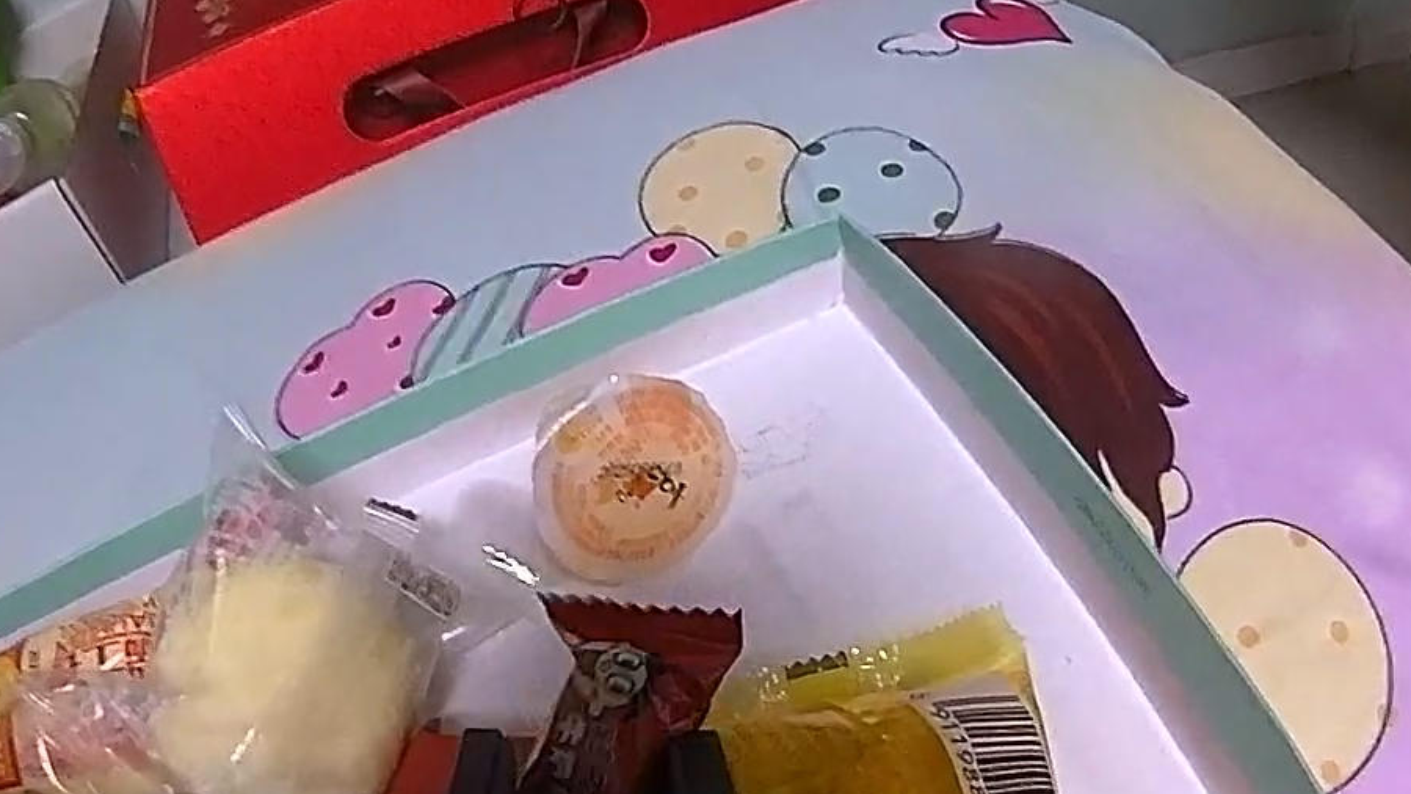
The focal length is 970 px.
Suppose the photo fades out column by column, beginning on the left. Is the wrapped pale bun gone before the middle of the picture?

yes

Which vertical edge of the picture, left or right, is furthest from the red box at pixel 464,74?

right

Which side of the wrapped pale bun needs a block so the dark red snack packet at pixel 613,733 can't slide sideways into it, right or left, from the camera's view?

right

Is it correct to say that the wrapped pale bun sits farther from the camera than the dark red snack packet at pixel 613,733?

yes

When rendering a z-buffer whose values increase with distance from the camera, which has the smaller value, the orange jelly cup or the dark red snack packet at pixel 613,733?

the dark red snack packet

